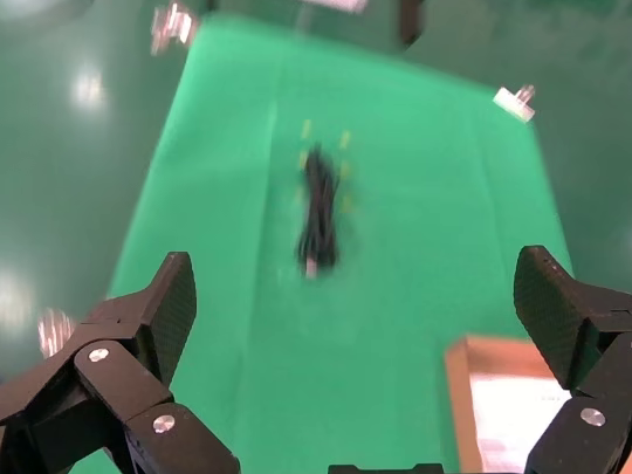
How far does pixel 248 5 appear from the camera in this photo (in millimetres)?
800

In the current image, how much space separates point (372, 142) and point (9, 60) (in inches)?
18.41

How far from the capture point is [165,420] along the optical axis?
83 millimetres

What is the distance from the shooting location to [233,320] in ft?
1.725

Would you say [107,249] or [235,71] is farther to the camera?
[235,71]

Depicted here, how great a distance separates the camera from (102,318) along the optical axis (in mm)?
113

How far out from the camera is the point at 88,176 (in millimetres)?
564

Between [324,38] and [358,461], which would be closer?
[358,461]

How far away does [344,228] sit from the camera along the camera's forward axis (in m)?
0.625

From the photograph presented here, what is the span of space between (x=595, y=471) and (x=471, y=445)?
1.599 ft

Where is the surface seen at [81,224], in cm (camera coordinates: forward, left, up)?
(53.3, 24.4, 1.3)

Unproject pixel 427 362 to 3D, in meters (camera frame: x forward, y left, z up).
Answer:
(0.563, -0.124, -0.139)

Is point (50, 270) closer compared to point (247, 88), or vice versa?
point (50, 270)

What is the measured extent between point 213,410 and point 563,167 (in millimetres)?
659

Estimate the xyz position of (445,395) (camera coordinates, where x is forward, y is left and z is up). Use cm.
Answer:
(54.9, -14.0, -17.1)

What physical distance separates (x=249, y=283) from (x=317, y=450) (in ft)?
0.597

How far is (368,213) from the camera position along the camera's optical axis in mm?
649

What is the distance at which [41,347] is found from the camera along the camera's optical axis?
1.512 ft

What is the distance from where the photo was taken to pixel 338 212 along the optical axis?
63.6cm

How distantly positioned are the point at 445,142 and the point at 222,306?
42.8 cm

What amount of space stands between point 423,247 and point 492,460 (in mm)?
256
